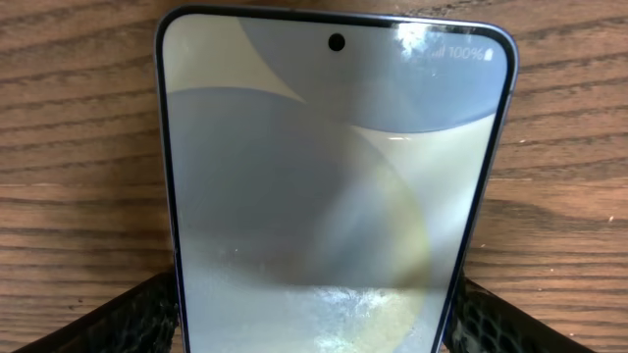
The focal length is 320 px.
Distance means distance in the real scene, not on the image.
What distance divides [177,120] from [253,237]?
0.034 metres

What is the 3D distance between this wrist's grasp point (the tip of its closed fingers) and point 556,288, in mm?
75

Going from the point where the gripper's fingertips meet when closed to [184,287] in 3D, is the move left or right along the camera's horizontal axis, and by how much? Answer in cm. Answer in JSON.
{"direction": "left", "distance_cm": 3.5}

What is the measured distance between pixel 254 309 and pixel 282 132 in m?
0.052

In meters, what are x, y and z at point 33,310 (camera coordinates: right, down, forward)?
(-0.090, 0.043, 0.101)

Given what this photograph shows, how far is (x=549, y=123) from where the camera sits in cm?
7.9

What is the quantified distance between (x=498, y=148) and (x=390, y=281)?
0.045 metres

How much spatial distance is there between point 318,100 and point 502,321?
0.062 m

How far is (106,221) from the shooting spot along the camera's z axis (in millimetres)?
89

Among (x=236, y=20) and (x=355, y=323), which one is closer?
(x=236, y=20)

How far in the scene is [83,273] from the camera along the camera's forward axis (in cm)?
9.6

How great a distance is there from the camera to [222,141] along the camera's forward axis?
74mm

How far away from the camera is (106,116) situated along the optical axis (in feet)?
0.259

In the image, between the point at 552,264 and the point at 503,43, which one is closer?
the point at 503,43

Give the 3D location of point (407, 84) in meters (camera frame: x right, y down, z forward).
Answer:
(0.020, -0.020, 0.070)

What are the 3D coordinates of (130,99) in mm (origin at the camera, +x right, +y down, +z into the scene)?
(-45, -19, 77)

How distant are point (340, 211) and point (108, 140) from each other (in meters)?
0.062

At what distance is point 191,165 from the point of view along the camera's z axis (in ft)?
0.251

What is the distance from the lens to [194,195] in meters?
0.079

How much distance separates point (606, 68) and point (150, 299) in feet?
0.409

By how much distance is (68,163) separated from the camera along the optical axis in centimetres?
8.3

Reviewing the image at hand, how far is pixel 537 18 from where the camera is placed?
0.071 meters

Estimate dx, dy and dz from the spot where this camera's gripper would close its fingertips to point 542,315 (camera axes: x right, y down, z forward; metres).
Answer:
(0.073, 0.010, 0.005)
